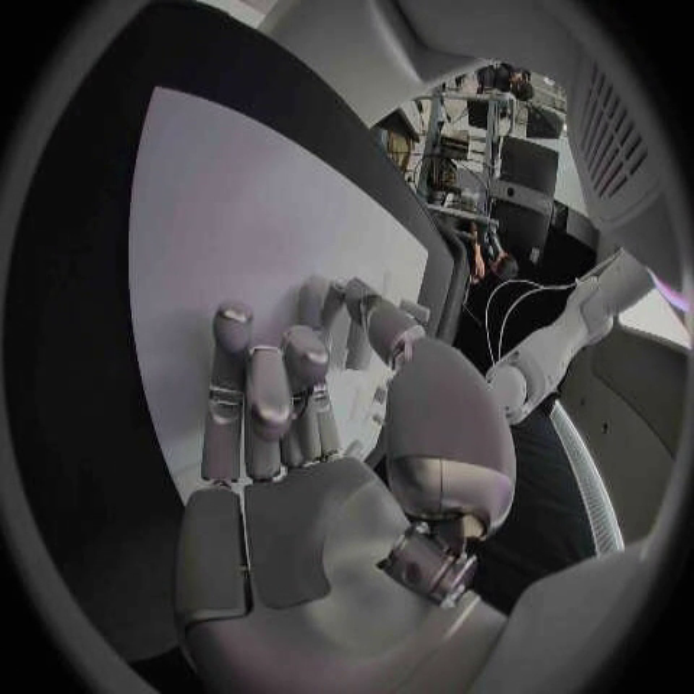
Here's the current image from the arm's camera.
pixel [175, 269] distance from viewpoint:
2.8 in
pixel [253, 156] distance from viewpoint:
3.2 in
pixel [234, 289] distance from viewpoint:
4.0 in
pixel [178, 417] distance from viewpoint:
3.5 in
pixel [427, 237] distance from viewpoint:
12.6 in
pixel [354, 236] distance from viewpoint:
6.5 in
